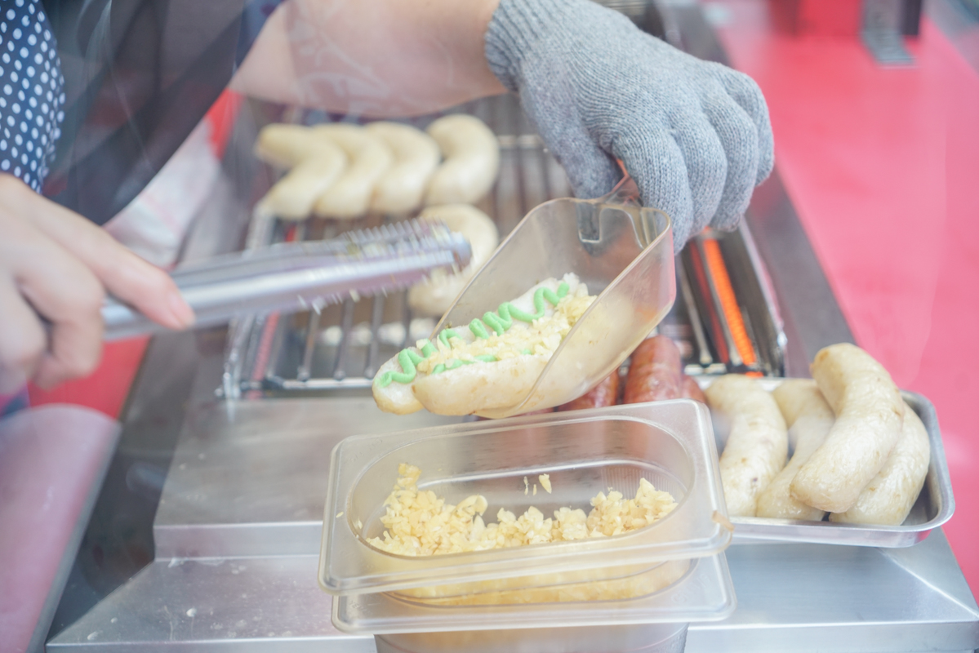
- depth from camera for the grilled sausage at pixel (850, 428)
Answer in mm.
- 460 mm
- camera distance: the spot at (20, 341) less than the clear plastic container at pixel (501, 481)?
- yes
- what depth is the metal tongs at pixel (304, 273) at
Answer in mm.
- 421 mm
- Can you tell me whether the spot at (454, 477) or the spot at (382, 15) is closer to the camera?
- the spot at (454, 477)
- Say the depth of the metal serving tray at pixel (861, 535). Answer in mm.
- 442 mm
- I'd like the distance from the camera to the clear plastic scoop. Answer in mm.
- 482 mm
